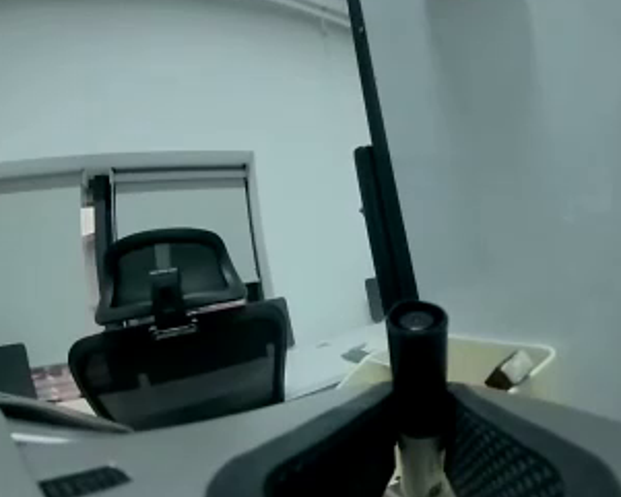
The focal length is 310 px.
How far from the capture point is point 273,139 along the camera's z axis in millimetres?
1795

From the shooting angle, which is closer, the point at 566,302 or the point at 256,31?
the point at 566,302

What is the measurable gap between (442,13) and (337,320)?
1.722 meters

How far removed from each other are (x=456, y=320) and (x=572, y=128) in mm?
142

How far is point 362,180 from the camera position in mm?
269

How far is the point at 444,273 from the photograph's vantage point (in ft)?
0.652

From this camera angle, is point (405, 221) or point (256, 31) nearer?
point (405, 221)

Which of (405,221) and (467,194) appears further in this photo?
(405,221)

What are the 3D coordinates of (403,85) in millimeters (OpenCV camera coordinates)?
(64, -125, 212)

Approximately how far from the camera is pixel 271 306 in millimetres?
835

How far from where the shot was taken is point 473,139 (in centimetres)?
15.7

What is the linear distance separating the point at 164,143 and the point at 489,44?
1737mm

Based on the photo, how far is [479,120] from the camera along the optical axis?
15.0 cm

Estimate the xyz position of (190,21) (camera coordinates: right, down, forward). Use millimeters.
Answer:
(-798, -1306, 1670)

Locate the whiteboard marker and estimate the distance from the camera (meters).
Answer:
[417,376], 0.089 meters

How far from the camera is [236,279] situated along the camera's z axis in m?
0.811

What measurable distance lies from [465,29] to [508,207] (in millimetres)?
114

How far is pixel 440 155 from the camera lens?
186 mm
